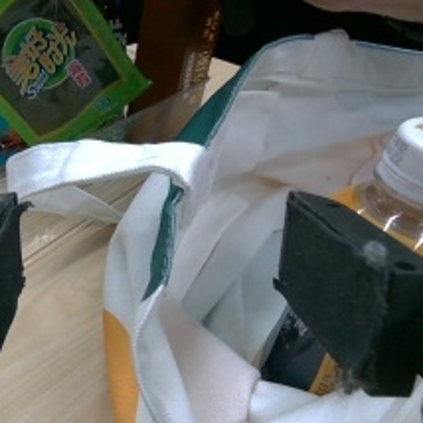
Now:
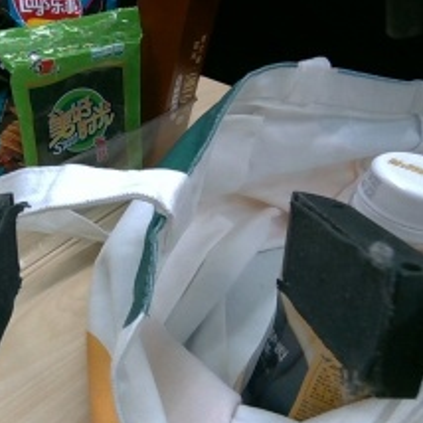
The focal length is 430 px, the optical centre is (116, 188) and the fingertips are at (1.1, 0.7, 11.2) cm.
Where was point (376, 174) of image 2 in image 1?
[403, 139]
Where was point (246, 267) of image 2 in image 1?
[261, 247]
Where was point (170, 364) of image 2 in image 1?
[188, 341]
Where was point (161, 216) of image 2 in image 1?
[178, 189]
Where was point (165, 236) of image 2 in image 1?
[182, 209]
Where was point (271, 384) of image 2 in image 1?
[291, 359]
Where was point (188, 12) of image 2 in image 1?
out of view
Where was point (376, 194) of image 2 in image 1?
[403, 160]
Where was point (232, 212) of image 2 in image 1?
[247, 192]
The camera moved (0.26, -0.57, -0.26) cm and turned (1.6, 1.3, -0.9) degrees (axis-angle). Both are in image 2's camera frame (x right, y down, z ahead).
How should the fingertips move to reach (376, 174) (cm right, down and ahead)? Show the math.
Match in image 1: (403, 139)
Lens distortion: small
Corrected for the turn = (403, 139) rotated by (-1.6, -1.3, 0.9) degrees = (389, 156)
Parallax in y = 156 − 174 = -18 px
Pixels from centre = 156 − 188 = -32 px
Depth = (focal length × move down − pixels from centre × move ahead) / parallax = (430 × (-0.57) − (-32) × (-0.26)) / (-18) = (-245.1 − 8.32) / (-18) = -253.42 / (-18) = 14.1 cm
Right of the camera = (x − centre x) × depth / focal length = (376 − 116) × 14.1 / 430 = 8.5 cm
Down from the camera = (y − centre y) × depth / focal length = (174 − 188) × 14.1 / 430 = -0.5 cm
From the fingertips = (right, down, depth) − fingertips = (8.5, -0.5, 14.1) − (1.1, 0.7, 11.2) = (7.4, -1.2, 2.9) cm
Is that point where the fingertips would close? no
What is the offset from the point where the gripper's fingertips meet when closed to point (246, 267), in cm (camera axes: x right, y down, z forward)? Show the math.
Match in image 1: (261, 247)
Lens distortion: small
Corrected for the turn = (261, 247) rotated by (-1.6, -1.3, 0.9) degrees = (250, 261)
Parallax in y = 261 − 267 = -6 px, too small to triangulate
Estimated depth ≈ 31.9 cm
Right of the camera = (x − centre x) × depth / focal length = (246 − 116) × 31.9 / 430 = 9.6 cm
Down from the camera = (y − centre y) × depth / focal length = (267 − 188) × 31.9 / 430 = 5.9 cm
From the fingertips = (right, down, depth) − fingertips = (9.6, 5.9, 31.9) − (1.1, 0.7, 11.2) = (8.5, 5.2, 20.7) cm
Is that point where the fingertips would close? no
